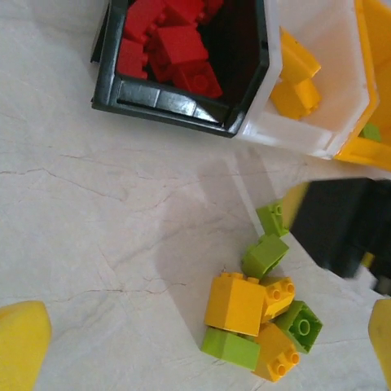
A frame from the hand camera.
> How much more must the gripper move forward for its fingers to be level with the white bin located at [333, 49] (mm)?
~300 mm
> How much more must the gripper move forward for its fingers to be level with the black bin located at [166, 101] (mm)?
~179 mm
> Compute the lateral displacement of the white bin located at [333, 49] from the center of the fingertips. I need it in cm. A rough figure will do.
Right 13 cm
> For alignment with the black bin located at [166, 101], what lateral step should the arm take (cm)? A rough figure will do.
Left 3 cm
